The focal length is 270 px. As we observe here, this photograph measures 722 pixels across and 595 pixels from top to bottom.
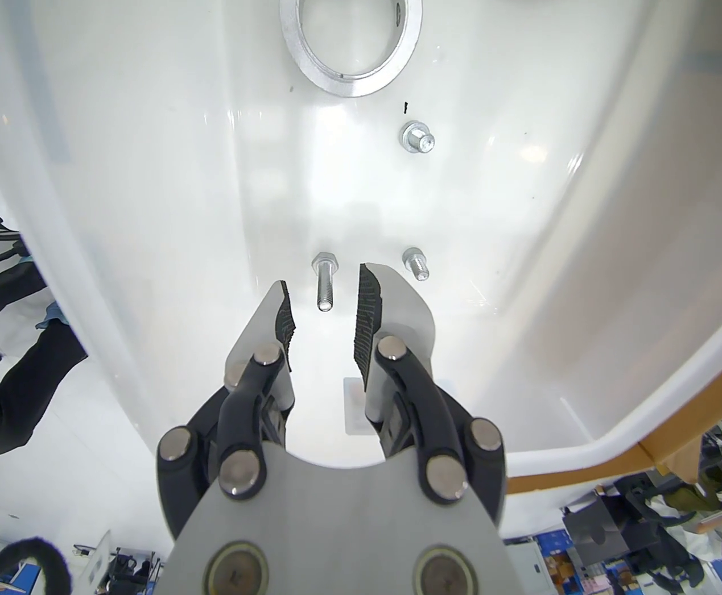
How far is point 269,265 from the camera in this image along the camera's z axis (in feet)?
0.51

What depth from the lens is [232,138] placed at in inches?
4.52

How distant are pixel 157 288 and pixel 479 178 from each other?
194mm

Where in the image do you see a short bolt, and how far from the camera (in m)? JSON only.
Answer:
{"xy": [415, 264], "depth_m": 0.154}

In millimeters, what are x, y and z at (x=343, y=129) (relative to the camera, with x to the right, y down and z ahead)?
(-9, -75, 118)

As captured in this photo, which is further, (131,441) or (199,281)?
(131,441)

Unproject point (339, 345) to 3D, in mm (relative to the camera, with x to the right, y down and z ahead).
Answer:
(-19, 36, 203)

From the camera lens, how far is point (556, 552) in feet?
14.87

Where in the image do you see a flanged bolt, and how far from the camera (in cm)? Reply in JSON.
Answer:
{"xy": [417, 137], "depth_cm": 11.9}

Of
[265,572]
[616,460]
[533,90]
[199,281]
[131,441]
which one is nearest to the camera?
[265,572]

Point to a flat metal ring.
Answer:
(351, 42)

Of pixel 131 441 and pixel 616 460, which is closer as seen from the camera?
pixel 616 460

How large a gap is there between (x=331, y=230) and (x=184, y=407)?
21.0cm

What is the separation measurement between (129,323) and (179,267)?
0.209 ft

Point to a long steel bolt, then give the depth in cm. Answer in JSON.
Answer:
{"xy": [325, 282], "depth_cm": 14.2}

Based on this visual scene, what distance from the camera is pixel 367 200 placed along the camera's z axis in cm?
13.9

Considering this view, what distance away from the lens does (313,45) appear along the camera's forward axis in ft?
0.32

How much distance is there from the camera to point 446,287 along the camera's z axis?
18.0cm

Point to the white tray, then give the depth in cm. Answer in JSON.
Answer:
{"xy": [571, 236], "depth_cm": 16.6}

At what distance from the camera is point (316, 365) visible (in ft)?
0.70

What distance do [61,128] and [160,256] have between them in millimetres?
70

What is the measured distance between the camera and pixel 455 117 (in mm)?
120
